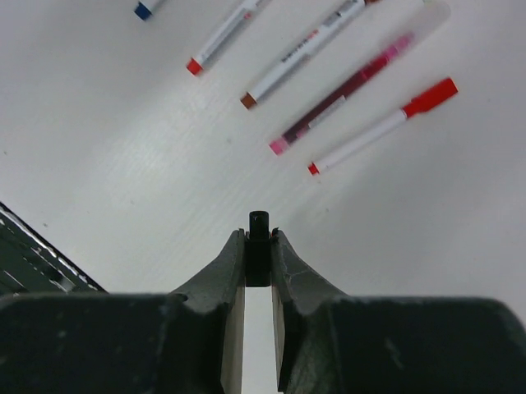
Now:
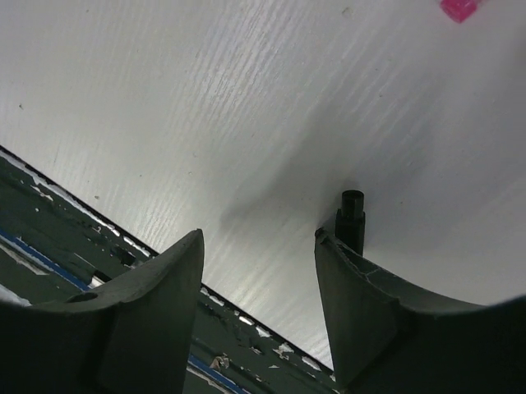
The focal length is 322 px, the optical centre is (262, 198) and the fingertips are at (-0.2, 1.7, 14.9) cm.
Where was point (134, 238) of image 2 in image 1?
[67, 259]
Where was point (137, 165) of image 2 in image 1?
[87, 204]
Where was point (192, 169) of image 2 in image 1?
[129, 211]
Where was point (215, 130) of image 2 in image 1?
[149, 188]
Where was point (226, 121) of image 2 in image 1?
[157, 184]
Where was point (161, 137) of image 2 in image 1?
[111, 188]
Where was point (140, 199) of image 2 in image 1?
[83, 229]
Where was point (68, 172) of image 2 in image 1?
[26, 204]
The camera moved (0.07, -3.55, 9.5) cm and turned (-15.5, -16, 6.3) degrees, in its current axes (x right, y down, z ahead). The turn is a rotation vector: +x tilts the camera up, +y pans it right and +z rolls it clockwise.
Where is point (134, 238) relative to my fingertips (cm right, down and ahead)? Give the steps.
Match in image 1: (67, 259)
Lens distortion: small
With the camera's turn undone = (67, 259) rotated by (15.5, 16, -6.3) degrees = (179, 183)
Parallax in y = 183 − 238 = -55 px
Pixels from centre = 183 − 198 = -15 px
Depth = (focal length × move down − pixels from centre × move ahead) / parallax = (322 × (-3.55) − (-15) × 9.5) / (-55) = (-1143.1 − (-142.5)) / (-55) = -1000.6 / (-55) = 18.2 cm
Right of the camera = (x − centre x) × depth / focal length = (134 − 262) × 18.2 / 322 = -7.2 cm
Down from the camera = (y − centre y) × depth / focal length = (238 − 198) × 18.2 / 322 = 2.3 cm
Offset = (right, down, depth) − fingertips = (-7.2, 2.3, 18.2) − (-0.2, 1.7, 14.9) = (-7.0, 0.6, 3.3) cm
Is that point where the fingertips would close? no
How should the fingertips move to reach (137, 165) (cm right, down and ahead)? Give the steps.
Match in image 1: (87, 204)
Lens distortion: small
With the camera's turn undone = (87, 204) rotated by (15.5, 16, -6.3) degrees = (185, 132)
Parallax in x = 185 − 137 = 48 px
Pixels from centre = 185 − 262 = -77 px
Depth = (focal length × move right − pixels from centre × move ahead) / parallax = (322 × 0.07 − (-77) × 9.5) / 48 = (22.54 − (-731.5)) / 48 = 754.04 / 48 = 15.7 cm
Right of the camera = (x − centre x) × depth / focal length = (137 − 262) × 15.7 / 322 = -6.1 cm
Down from the camera = (y − centre y) × depth / focal length = (165 − 198) × 15.7 / 322 = -1.6 cm
Offset = (right, down, depth) − fingertips = (-6.1, -1.6, 15.7) − (-0.2, 1.7, 14.9) = (-5.9, -3.3, 0.8) cm
Is that point where the fingertips would close? no
